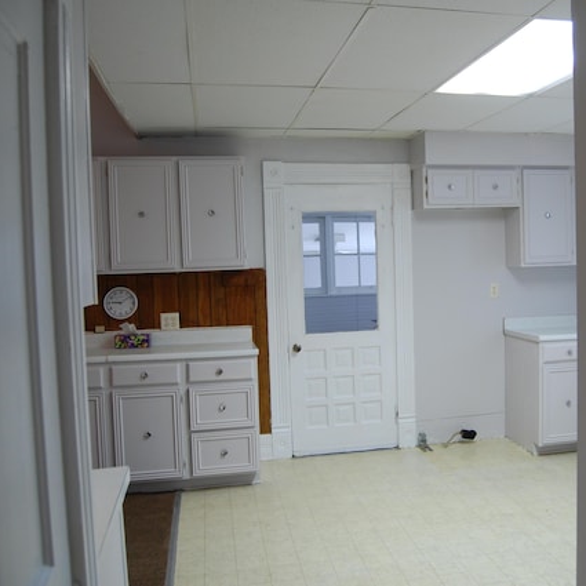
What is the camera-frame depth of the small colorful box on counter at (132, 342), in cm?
456.6
